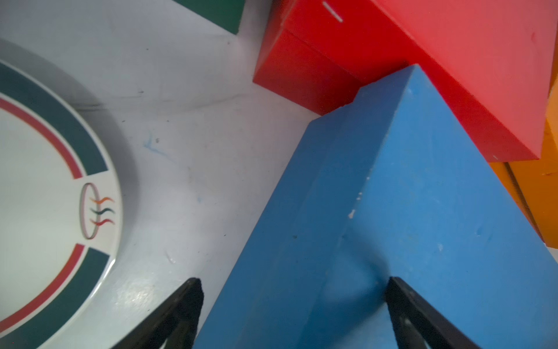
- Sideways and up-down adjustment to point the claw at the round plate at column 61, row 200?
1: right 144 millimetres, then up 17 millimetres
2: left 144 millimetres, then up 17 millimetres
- 2
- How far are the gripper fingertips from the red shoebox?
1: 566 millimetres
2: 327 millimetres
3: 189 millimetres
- 3
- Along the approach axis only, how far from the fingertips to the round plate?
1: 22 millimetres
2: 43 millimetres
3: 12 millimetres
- 2
